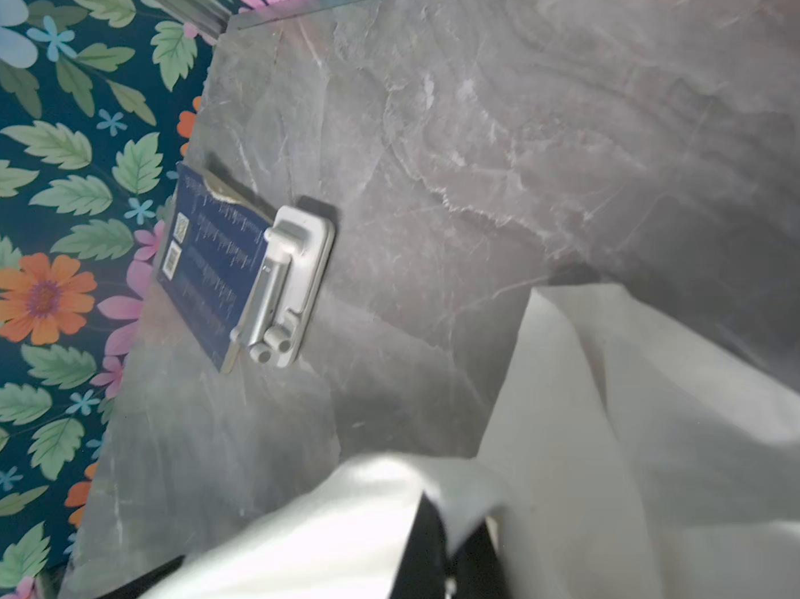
Does the blue book at (216, 244) lie left or right of the jaws?
Answer:
Left
How far must the end effector move forward until its tips are level with the blue book at (216, 244)?
Answer:
28.3 centimetres
